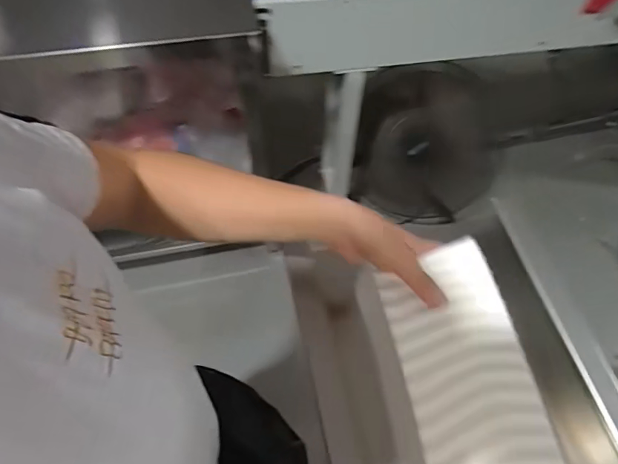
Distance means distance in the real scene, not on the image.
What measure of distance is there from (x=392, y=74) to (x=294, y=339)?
0.884m

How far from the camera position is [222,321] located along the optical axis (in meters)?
1.417

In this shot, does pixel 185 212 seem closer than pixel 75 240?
No

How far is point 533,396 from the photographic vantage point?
373 millimetres

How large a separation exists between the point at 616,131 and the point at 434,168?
3.006 feet

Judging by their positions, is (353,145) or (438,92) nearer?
(438,92)

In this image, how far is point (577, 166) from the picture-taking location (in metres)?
1.760

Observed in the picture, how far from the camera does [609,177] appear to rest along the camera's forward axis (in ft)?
5.779

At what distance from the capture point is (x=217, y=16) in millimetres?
1051

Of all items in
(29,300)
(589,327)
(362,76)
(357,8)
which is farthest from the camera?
(589,327)

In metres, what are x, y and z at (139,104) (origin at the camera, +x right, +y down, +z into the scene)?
(-0.467, -0.355, 1.233)

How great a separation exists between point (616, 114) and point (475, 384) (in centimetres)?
189.1

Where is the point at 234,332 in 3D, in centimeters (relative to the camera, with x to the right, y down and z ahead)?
(-23.3, 31.7, 140.1)

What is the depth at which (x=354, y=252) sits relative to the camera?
424mm

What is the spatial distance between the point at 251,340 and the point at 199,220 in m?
1.035

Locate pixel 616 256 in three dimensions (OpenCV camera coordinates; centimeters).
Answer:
(107.7, 8.5, 149.3)

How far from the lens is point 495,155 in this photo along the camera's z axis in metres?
1.900

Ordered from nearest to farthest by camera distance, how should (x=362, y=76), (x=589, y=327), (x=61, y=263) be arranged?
(x=61, y=263) < (x=362, y=76) < (x=589, y=327)

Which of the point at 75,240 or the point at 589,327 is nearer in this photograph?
the point at 75,240

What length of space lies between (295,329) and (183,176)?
1.045 meters

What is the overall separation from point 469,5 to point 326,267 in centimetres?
75.2

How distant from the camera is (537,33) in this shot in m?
1.011

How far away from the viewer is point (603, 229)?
4.998 ft
